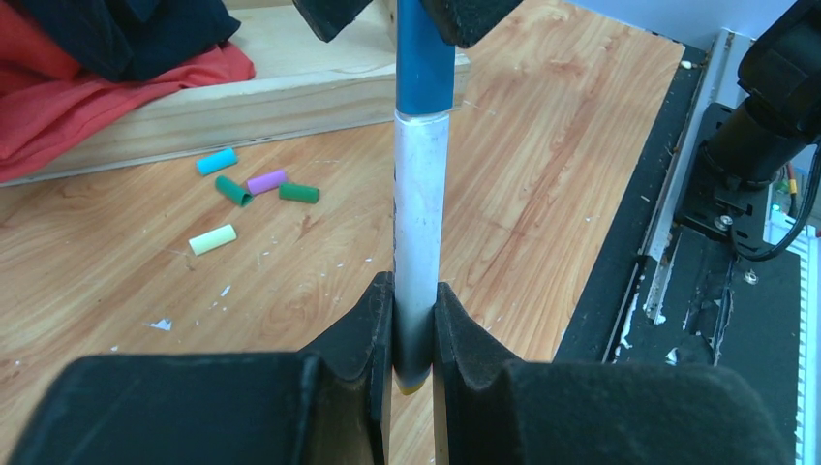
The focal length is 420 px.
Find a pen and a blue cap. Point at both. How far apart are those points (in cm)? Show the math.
Pen: pixel (420, 213), depth ≈ 9.8 cm
Blue cap: pixel (424, 58), depth ≈ 7.9 cm
Offset in the image plane ≈ 2.8 cm
Depth offset = 9.8 - 7.9 = 1.9 cm
Total distance = √(offset in the image plane² + depth offset²) = √(2.8² + 1.9²) = 3.4 cm
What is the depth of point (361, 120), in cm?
38.5
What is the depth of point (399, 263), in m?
0.108
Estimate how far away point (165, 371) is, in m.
0.034
